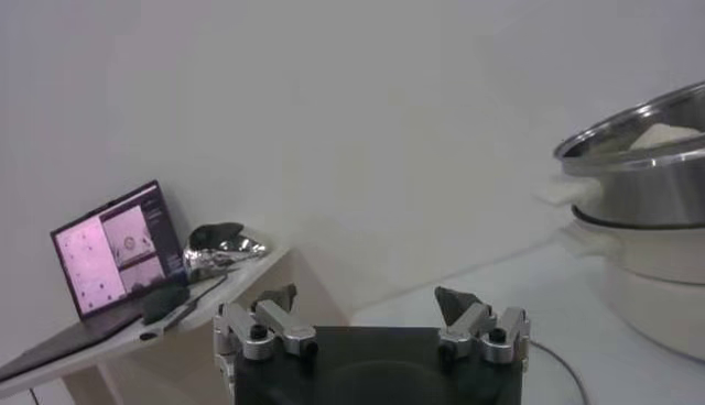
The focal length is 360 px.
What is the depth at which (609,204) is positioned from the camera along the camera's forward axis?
13.37 inches

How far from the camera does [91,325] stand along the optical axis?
79.7 cm

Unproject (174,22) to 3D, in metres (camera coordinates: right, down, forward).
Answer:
(-0.394, -0.398, 0.788)

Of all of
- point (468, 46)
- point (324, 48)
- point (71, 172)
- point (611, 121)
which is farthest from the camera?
point (71, 172)

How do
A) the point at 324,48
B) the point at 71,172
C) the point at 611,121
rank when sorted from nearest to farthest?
the point at 611,121 → the point at 324,48 → the point at 71,172

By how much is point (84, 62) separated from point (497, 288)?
104.2cm

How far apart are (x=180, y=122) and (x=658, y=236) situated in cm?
87.2

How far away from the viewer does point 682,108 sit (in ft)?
1.461

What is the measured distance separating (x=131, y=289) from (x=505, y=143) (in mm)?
924

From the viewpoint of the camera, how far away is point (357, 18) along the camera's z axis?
0.708 m

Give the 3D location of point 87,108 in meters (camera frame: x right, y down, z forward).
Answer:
(-0.651, -0.234, 0.875)

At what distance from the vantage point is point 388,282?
31.58 inches

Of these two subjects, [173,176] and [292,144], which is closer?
[292,144]

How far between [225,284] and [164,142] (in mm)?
417

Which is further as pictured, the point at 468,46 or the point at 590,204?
the point at 468,46

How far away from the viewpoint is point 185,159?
84.7 centimetres

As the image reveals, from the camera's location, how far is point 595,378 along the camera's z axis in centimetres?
37.9

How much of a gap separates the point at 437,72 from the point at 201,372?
36.41 inches

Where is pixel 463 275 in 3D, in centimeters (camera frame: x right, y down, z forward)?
(22.5, 14.7, 74.6)

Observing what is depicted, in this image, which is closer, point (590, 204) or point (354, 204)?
point (590, 204)

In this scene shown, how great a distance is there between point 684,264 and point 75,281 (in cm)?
120.9

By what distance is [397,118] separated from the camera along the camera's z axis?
732 mm

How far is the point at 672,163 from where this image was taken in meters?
0.278
